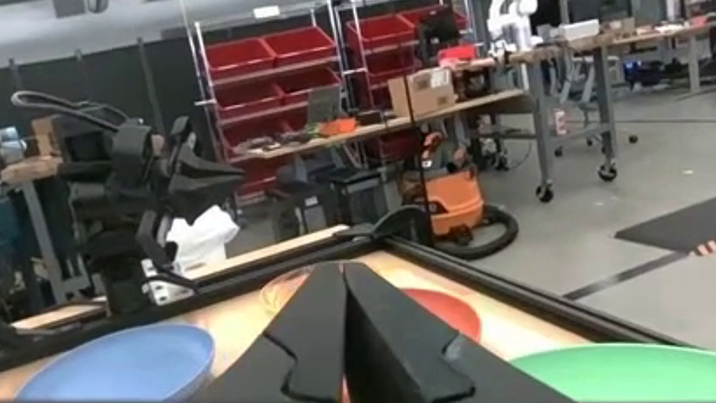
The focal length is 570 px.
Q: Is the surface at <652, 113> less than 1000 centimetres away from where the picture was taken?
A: yes
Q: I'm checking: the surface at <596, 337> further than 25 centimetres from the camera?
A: yes
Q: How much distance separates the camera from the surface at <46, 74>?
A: From where the picture was taken, the surface at <46, 74> is about 321 centimetres away.
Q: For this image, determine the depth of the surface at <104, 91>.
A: The estimated depth of the surface at <104, 91> from the camera is 334 centimetres.
